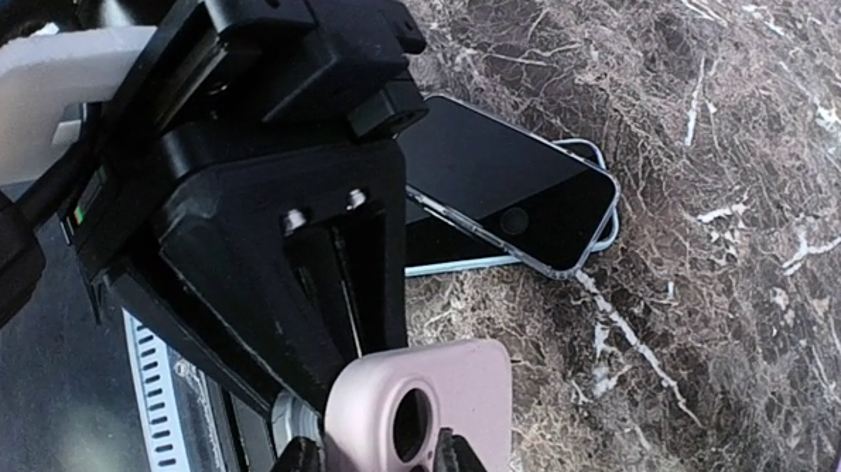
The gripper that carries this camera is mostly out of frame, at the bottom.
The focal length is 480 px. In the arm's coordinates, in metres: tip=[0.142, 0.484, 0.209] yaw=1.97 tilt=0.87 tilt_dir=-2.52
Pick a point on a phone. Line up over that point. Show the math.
Phone: pixel (491, 178)
Going straight down, the gripper lands at: (459, 422)
Error right in the image: about 0.029 m
Error up in the image: about 0.146 m
Image right, in the arm's axes = (cos(yaw), sin(yaw)) = (cos(1.97), sin(1.97)) = (-0.389, 0.921)
Image up, in the arm's axes = (-sin(yaw), cos(yaw)) = (-0.921, -0.389)
Move = error right * image right + error up * image up = 0.029 * (-0.389, 0.921) + 0.146 * (-0.921, -0.389) = (-0.146, -0.030) m
Target = tip + move = (0.142, 0.484) + (-0.146, -0.030) = (-0.004, 0.454) m
Distance to move = sqrt((-0.146)^2 + (-0.030)^2) = 0.149 m
Lined up before moving (within 0.02 m)? 0.149 >= 0.02, so no
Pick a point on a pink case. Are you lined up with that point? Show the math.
Pink case: pixel (462, 379)
Going straight down, the gripper lands at: (459, 422)
Error right in the image: about 0.017 m
Error up in the image: about 0.018 m
Image right, in the arm's axes = (cos(yaw), sin(yaw)) = (cos(1.97), sin(1.97)) = (-0.389, 0.921)
Image up, in the arm's axes = (-sin(yaw), cos(yaw)) = (-0.921, -0.389)
Move = error right * image right + error up * image up = 0.017 * (-0.389, 0.921) + 0.018 * (-0.921, -0.389) = (-0.023, 0.009) m
Target = tip + move = (0.142, 0.484) + (-0.023, 0.009) = (0.119, 0.493) m
Distance to move = sqrt((-0.023)^2 + 0.009^2) = 0.025 m
Lined up (within 0.02 m)? 0.025 >= 0.02, so no
